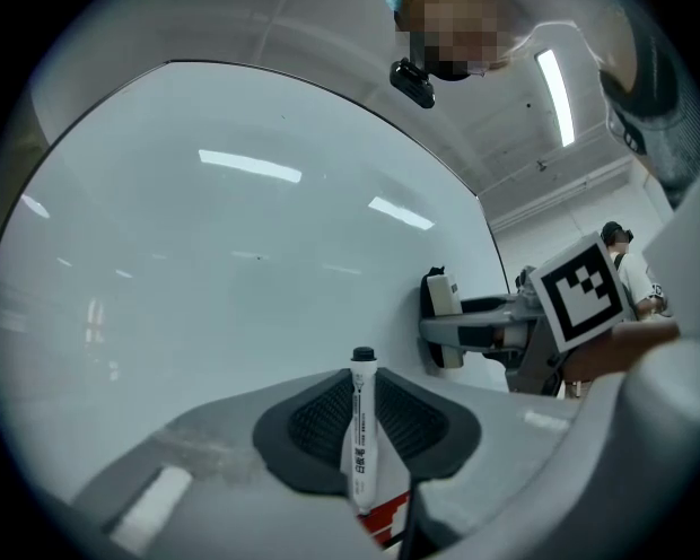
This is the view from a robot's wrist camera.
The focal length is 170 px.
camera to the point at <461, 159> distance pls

1387 millimeters.

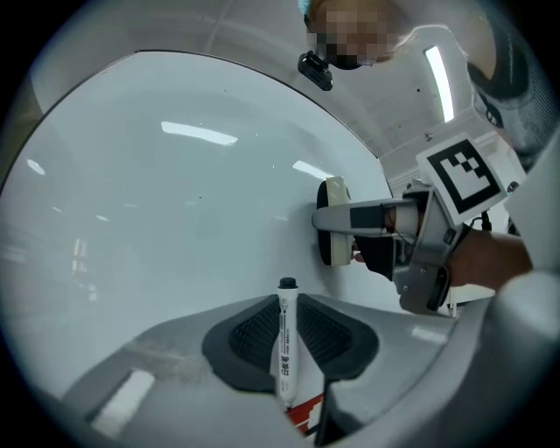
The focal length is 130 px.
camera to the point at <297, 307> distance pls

95 millimeters.

